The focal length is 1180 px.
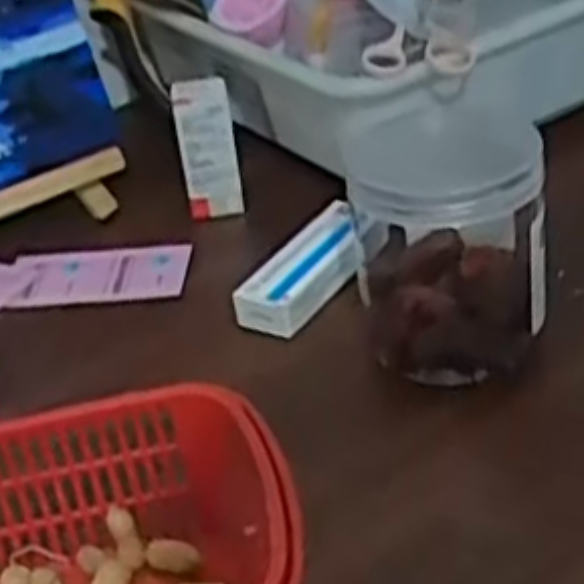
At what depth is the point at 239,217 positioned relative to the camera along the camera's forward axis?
677mm

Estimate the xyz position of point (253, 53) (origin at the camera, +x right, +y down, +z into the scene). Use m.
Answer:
(-0.020, -0.129, 0.657)

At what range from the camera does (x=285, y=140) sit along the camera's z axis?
68.6cm

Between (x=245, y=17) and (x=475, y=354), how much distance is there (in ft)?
0.84

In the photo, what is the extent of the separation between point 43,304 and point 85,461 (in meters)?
0.20

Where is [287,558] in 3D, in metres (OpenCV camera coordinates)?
(-0.001, 0.083, 0.362)

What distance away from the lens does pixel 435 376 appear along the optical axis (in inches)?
20.88

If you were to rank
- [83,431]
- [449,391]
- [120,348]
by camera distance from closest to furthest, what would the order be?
[83,431], [449,391], [120,348]

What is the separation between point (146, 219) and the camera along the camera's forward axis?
68.6 centimetres

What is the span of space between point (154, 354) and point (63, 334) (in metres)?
0.06

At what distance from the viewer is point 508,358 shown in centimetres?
52.2

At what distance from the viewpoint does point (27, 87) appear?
2.135 feet

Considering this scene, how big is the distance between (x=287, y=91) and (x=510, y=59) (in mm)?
140

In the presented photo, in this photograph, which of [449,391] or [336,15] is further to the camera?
[336,15]

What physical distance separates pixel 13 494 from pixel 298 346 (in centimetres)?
17.4

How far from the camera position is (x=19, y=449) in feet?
1.47

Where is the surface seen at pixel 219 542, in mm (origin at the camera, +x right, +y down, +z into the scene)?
(-28, 97, 453)

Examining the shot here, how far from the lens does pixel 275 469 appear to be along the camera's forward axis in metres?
0.40

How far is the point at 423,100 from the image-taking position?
24.98 inches

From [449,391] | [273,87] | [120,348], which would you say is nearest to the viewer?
[449,391]

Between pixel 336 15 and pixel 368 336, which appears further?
pixel 336 15

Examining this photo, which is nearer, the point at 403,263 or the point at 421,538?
the point at 421,538

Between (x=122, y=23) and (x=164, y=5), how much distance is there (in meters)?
0.03
